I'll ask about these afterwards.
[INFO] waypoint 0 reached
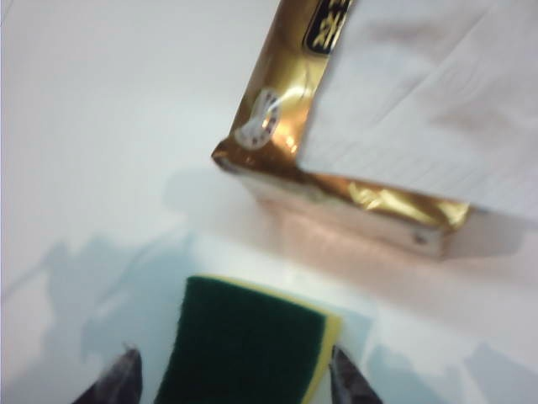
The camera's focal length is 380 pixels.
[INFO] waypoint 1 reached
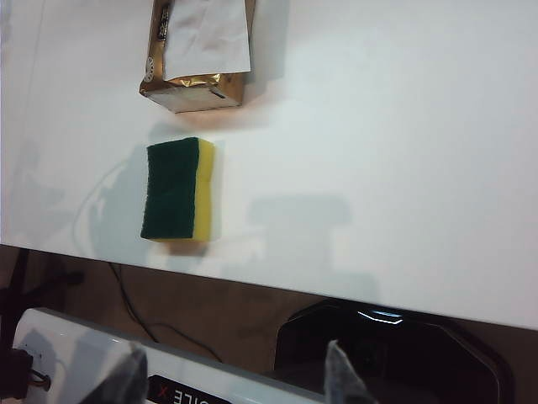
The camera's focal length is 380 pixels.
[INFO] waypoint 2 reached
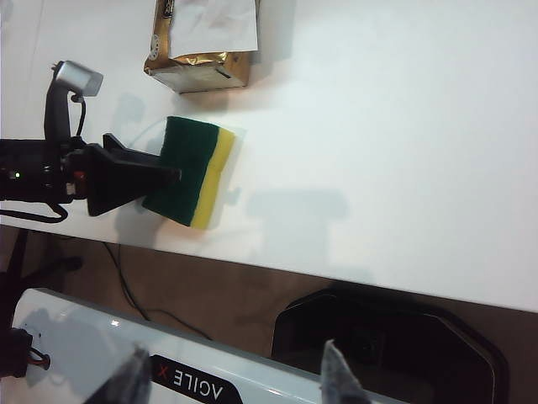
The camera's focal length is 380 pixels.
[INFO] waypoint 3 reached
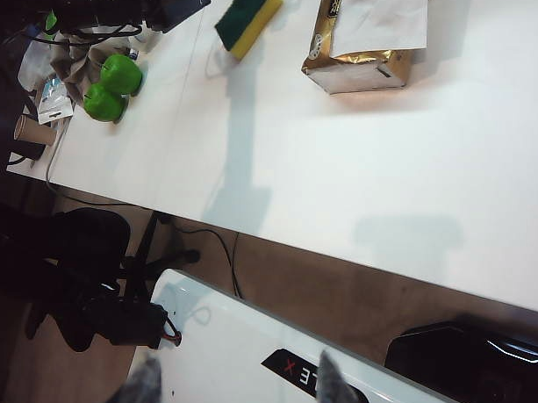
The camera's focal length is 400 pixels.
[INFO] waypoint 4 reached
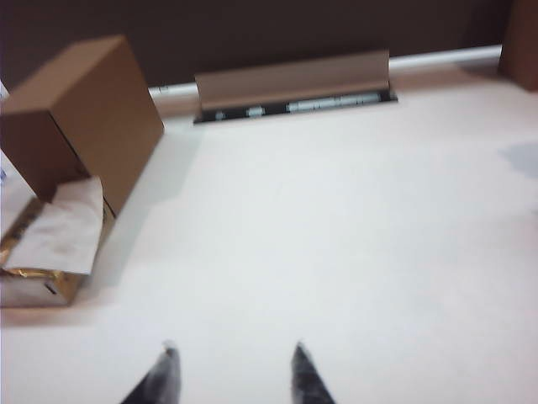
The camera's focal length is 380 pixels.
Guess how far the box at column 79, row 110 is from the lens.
It's about 46.9 cm away.
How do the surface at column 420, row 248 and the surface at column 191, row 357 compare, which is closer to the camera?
the surface at column 191, row 357
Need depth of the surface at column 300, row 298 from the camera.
Roughly 39.4 cm from the viewpoint.
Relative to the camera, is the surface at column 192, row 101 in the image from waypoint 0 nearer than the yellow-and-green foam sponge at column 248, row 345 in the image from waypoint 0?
no
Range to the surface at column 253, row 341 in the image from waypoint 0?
It's roughly 15.8 cm from the lens.
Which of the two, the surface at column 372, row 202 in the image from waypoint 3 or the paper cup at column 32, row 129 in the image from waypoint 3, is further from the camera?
the paper cup at column 32, row 129 in the image from waypoint 3
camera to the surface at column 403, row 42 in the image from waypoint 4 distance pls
73.5 cm from the camera.
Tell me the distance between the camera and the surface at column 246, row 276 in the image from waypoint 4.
I'd say 42.6 cm.
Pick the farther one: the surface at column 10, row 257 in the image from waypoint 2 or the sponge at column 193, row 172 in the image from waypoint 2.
The surface at column 10, row 257 in the image from waypoint 2 sits farther back.
